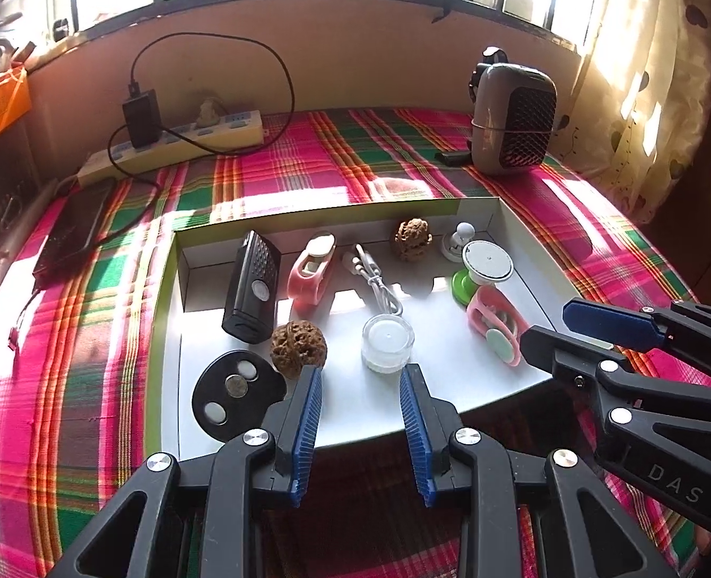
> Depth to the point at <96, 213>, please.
Approximately 0.242 m.
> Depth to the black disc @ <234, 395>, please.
Approximately 0.132 m.
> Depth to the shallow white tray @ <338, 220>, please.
Approximately 0.216 m.
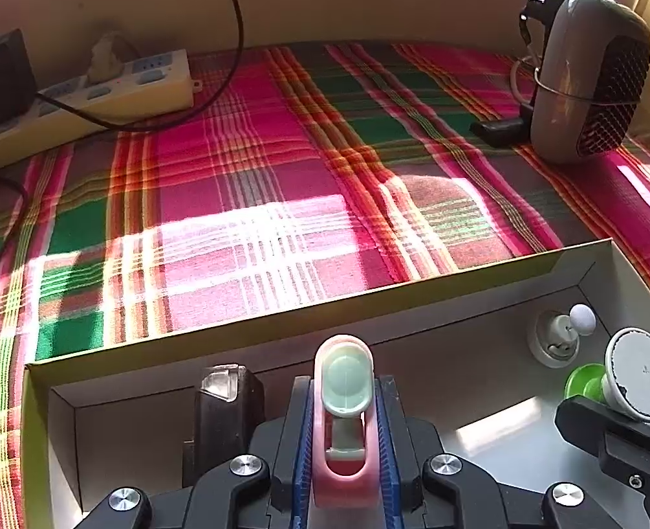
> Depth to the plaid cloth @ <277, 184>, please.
Approximately 0.213 m.
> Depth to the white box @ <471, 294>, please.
Approximately 0.144 m.
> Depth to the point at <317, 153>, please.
Approximately 0.234 m.
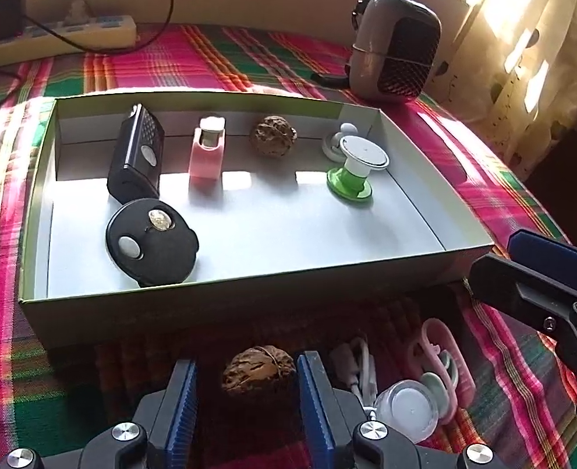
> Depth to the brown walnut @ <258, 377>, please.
Approximately 0.108 m.
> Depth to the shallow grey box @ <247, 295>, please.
Approximately 0.131 m.
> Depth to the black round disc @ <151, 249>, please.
Approximately 0.139 m.
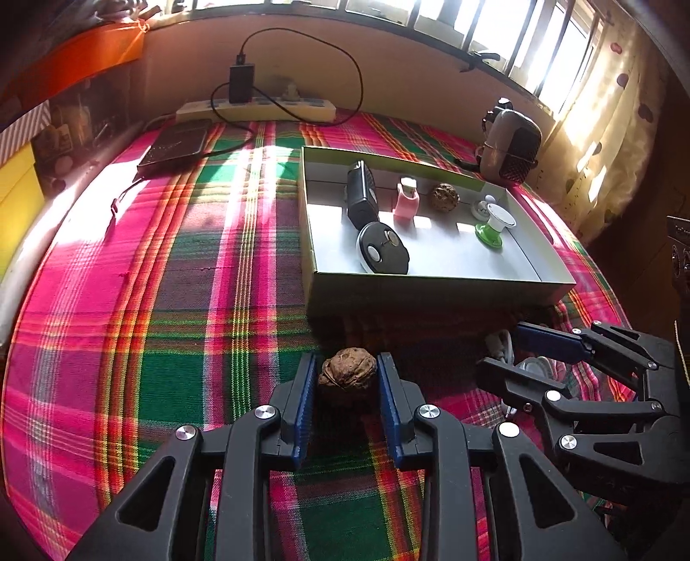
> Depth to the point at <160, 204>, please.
Approximately 0.177 m.
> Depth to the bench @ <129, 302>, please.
Approximately 0.123 m.
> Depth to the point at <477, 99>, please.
Approximately 0.446 m.
